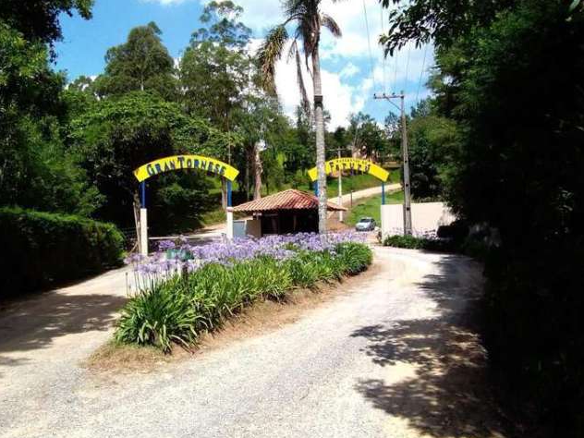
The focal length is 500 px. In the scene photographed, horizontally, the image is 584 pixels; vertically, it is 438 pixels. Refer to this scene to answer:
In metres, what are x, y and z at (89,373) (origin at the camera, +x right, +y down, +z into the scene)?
(-2.55, 1.95, 6.27)

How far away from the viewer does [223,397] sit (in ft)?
17.8

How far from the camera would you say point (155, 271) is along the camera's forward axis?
309 inches

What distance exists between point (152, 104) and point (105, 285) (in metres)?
20.2

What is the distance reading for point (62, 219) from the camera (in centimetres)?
1536

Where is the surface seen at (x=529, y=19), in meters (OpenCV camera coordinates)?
(2.94, -2.47, 6.17)

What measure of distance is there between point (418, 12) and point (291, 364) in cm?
463

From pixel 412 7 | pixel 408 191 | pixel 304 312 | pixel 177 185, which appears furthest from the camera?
pixel 177 185

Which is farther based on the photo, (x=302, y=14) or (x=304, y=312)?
(x=302, y=14)

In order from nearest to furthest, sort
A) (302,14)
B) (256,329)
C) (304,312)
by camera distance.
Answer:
(256,329) < (304,312) < (302,14)

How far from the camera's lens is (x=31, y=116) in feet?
35.7

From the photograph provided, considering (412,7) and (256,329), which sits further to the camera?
(256,329)

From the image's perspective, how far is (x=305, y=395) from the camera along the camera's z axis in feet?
17.9

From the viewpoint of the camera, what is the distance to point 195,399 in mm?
5369

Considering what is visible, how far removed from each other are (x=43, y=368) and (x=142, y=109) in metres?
27.4

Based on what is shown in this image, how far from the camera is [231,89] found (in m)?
43.6

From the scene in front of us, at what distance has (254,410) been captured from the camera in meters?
5.02

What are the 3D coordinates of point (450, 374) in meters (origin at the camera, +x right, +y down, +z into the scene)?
(1.96, 1.92, 6.13)

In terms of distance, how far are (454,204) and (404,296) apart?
338 cm

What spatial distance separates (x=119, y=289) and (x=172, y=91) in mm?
34257

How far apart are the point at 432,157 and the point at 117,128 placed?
66.8 ft

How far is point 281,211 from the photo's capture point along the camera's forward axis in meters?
28.3

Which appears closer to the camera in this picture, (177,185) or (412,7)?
(412,7)
